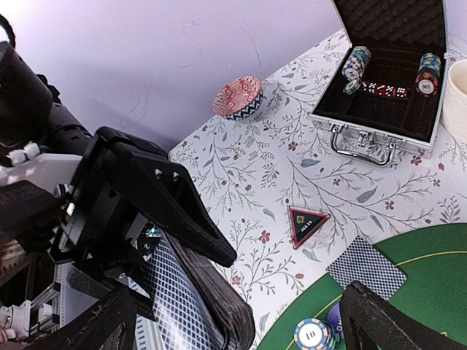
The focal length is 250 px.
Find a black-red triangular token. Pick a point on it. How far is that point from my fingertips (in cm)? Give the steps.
Where the fingertips would meet: at (238, 300), depth ≈ 9.3 cm
Black-red triangular token: at (306, 224), depth ≈ 32.8 cm
Ahead = object depth − fingertip depth = 32.8 − 9.3 = 23.5 cm
Right of the fingertips ≈ 9.8 cm
Down from the fingertips ≈ 1.8 cm
Distance = √(ahead² + right² + down²) = √(23.5² + 9.8² + 1.8²) = 25.5 cm
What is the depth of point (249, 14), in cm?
51.2
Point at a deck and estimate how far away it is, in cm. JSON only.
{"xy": [171, 306], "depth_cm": 10.4}
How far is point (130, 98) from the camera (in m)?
0.57
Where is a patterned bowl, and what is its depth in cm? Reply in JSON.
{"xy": [239, 97], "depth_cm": 54.4}
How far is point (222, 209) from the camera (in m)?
0.43
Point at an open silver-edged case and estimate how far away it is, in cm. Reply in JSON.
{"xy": [387, 80], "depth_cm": 36.9}
